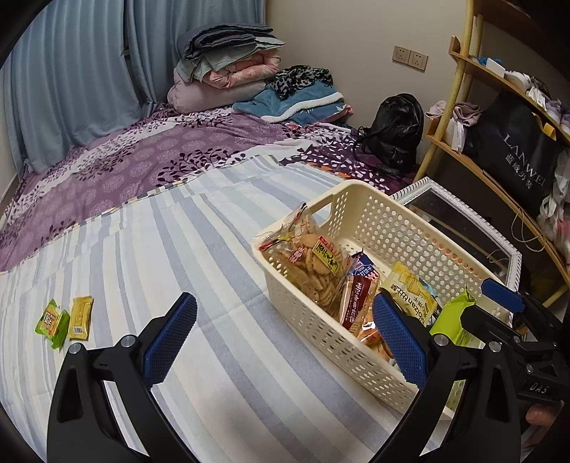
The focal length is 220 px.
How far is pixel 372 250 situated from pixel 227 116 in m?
1.02

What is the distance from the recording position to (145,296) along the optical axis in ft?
0.86

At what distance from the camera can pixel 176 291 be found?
10.77 inches

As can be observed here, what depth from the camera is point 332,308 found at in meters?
0.22

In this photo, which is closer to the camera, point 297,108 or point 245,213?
point 245,213

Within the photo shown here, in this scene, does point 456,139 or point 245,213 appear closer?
point 245,213

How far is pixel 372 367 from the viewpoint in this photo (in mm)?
149

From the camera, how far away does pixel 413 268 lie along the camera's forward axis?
275mm

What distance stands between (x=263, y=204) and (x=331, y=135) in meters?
0.72

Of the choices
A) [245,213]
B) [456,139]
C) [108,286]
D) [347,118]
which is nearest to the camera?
[108,286]

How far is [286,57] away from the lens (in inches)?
42.10

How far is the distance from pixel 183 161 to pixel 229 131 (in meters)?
0.28

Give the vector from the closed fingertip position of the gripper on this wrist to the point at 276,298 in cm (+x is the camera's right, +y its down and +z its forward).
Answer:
(-0.7, 3.8, 10.6)

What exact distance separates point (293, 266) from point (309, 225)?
0.150ft

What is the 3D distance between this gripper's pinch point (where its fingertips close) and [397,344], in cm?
7.4

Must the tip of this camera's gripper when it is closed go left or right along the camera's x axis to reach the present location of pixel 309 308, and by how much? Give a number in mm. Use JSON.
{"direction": "right", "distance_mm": 22}

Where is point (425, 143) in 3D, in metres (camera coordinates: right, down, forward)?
(0.648, -0.407, 0.776)

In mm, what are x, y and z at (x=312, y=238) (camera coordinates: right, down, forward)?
(28, 4, 204)

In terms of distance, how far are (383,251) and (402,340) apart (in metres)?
0.25

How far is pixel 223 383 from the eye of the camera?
0.639 ft

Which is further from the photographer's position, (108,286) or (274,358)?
(108,286)

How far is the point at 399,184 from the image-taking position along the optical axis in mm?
691

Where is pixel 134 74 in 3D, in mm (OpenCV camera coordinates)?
(-853, -917, 787)

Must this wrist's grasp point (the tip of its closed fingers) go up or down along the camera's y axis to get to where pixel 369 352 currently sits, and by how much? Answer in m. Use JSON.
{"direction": "down", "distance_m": 0.052}

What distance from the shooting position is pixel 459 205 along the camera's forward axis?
48.6cm

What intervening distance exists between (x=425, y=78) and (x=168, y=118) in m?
1.30

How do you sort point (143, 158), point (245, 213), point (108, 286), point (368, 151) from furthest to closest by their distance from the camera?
point (368, 151)
point (143, 158)
point (245, 213)
point (108, 286)
